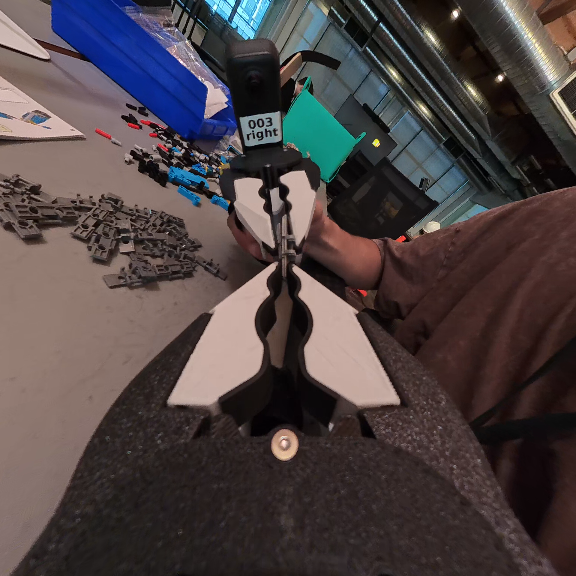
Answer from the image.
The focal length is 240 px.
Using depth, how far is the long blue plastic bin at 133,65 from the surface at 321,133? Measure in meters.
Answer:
1.063
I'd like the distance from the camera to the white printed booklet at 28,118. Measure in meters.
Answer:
0.243
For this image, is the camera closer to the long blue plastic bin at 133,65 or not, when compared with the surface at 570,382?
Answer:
no
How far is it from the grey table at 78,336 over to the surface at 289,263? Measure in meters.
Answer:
0.141
